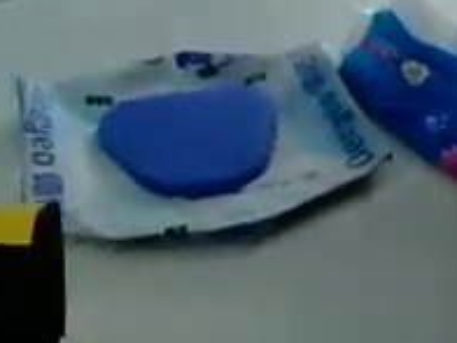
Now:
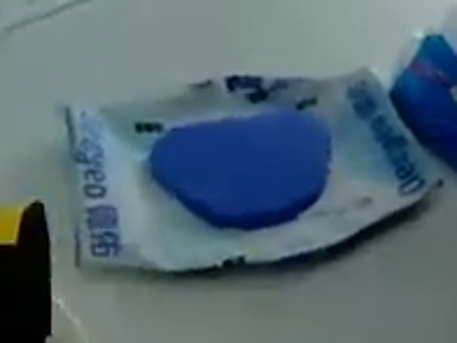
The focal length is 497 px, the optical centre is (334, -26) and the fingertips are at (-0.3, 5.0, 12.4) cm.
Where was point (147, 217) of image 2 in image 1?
[93, 187]
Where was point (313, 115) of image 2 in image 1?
[261, 90]
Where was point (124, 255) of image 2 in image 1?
[66, 221]
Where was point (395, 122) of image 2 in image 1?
[344, 97]
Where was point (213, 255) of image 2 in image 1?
[155, 224]
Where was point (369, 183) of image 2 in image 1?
[317, 157]
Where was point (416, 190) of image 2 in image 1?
[364, 163]
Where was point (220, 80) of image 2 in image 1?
[171, 56]
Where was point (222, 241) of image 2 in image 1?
[165, 210]
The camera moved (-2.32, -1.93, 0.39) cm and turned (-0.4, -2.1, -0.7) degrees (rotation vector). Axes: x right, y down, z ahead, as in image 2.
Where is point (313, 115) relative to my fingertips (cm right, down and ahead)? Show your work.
In image 1: (261, 90)
Lens distortion: small
Corrected for the turn = (261, 90) rotated by (0.4, 2.1, 0.7) degrees = (278, 85)
Parallax in x = 278 - 313 = -35 px
Pixels from centre = 278 - 334 = -56 px
Depth = (focal length × move right - pixels from centre × move ahead) / parallax = (497 × (-2.32) - (-56) × 0.39) / (-35) = (-1153.04 - (-21.84)) / (-35) = -1131.2 / (-35) = 32.3 cm
Right of the camera ≈ -1.4 cm
Down from the camera ≈ 9.4 cm
From the fingertips = (right, down, depth) - fingertips = (-1.4, 9.4, 32.3) - (-0.3, 5.0, 12.4) = (-1.1, 4.4, 19.9) cm
Would closing now pinch that exact spot? no
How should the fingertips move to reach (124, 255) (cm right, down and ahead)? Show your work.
In image 1: (66, 221)
Lens distortion: too large to triangulate
Depth ≈ 21.0 cm
Right of the camera ≈ -10.8 cm
Down from the camera ≈ 14.5 cm
From the fingertips = (right, down, depth) - fingertips = (-10.8, 14.5, 21.0) - (-0.3, 5.0, 12.4) = (-10.5, 9.5, 8.6) cm
Would closing now pinch that exact spot? no
